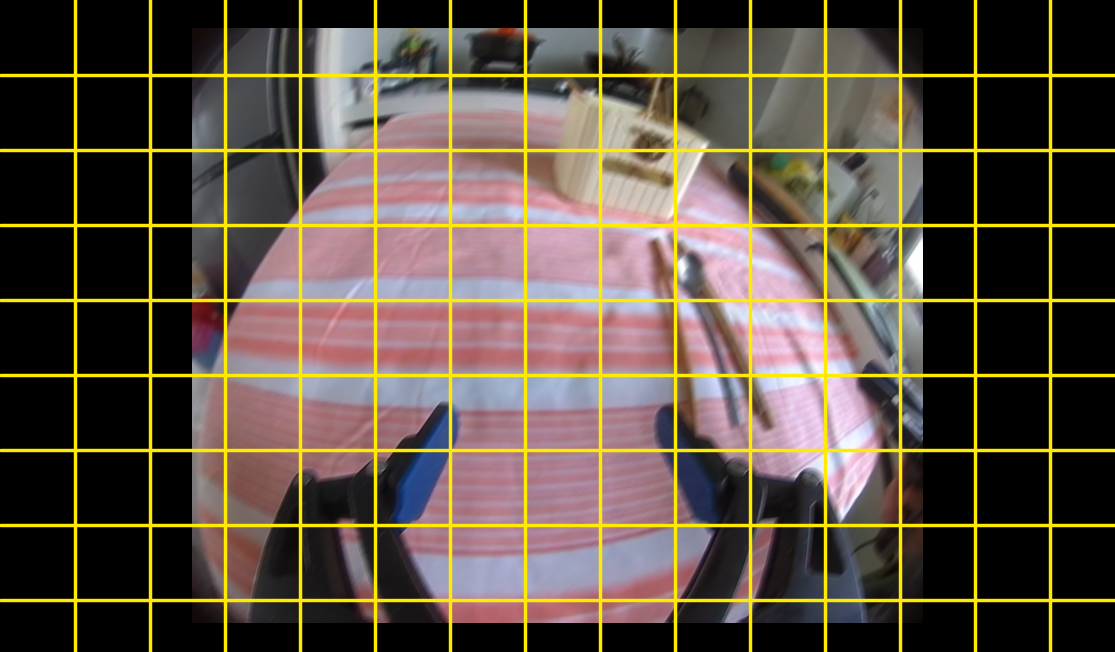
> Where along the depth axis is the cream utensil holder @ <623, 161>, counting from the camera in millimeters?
277 mm
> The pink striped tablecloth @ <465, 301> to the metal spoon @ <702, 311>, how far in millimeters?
215 mm
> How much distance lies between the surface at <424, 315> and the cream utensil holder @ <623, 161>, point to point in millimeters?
257 mm
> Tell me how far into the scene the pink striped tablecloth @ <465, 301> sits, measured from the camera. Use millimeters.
203 mm
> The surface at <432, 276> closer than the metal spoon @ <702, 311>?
yes
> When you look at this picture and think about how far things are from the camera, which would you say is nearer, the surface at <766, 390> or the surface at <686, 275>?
the surface at <766, 390>
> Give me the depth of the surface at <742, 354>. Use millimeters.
230 mm
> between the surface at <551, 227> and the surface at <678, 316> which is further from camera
the surface at <551, 227>
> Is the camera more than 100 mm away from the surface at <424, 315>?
yes
